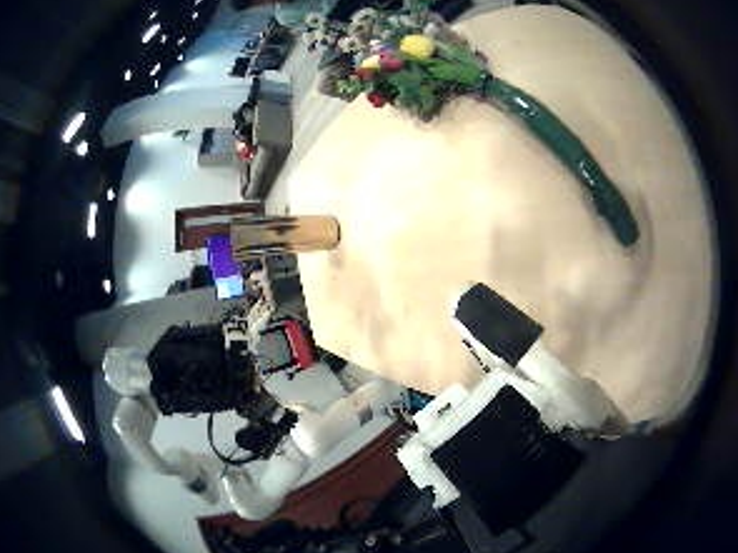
i need the depth for the spot at (331, 171)
Answer: 50.9 centimetres
Which is the far one, the spot at (411, 163) or the spot at (273, 233)?
Answer: the spot at (273, 233)
How do the spot at (461, 261) and the spot at (331, 236) compare, which is closer to the camera?
Answer: the spot at (461, 261)
